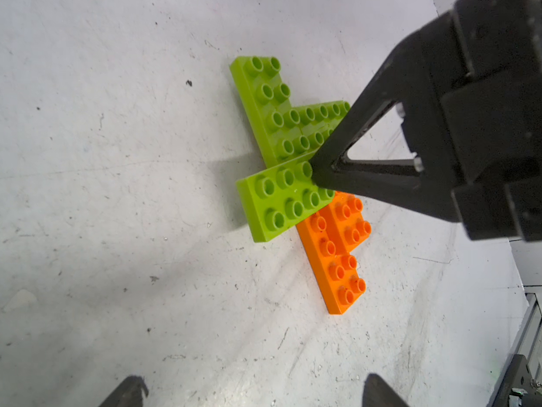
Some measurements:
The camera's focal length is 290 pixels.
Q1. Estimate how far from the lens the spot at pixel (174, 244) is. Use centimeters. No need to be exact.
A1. 13 centimeters

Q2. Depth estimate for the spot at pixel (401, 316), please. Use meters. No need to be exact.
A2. 0.26 meters

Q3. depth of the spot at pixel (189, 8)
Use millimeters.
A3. 176 millimeters

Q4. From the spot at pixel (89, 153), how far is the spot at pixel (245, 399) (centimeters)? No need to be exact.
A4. 13 centimeters

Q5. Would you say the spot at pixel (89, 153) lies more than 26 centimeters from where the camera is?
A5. No

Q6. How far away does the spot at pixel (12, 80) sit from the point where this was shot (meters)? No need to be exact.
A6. 0.10 meters

